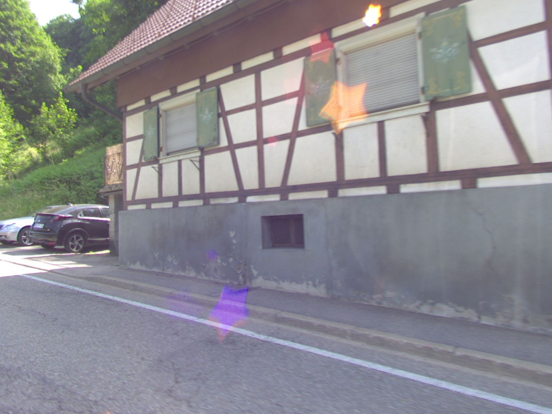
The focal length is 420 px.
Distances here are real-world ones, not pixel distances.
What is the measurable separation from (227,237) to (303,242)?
128cm

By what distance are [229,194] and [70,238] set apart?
7388 mm

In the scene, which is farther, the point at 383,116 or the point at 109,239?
the point at 109,239

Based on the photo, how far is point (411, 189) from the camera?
17.4 feet

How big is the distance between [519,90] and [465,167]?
937 millimetres

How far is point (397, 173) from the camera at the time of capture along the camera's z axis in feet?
17.8

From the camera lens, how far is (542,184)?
14.9 ft

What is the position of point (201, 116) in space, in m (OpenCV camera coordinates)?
(-1.34, -1.59, 7.39)

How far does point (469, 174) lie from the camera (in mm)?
4962

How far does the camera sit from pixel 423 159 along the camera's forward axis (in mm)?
5235

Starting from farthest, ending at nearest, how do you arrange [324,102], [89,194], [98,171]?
[98,171]
[89,194]
[324,102]

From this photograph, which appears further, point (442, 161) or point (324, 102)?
point (324, 102)

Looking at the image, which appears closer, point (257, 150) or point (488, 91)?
point (488, 91)

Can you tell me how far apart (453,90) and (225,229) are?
3.91 m

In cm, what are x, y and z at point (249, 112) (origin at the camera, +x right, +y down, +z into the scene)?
(-45, -152, 679)

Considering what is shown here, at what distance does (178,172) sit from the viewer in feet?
25.9

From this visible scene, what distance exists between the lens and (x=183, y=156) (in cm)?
795

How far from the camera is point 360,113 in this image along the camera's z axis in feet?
18.9

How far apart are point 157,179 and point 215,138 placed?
5.94 feet

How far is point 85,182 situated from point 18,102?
37.8 meters

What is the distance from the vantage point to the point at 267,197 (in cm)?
658

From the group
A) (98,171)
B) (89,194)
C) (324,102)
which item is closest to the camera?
(324,102)

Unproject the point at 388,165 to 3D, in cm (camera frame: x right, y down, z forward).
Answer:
(142, -52, 543)
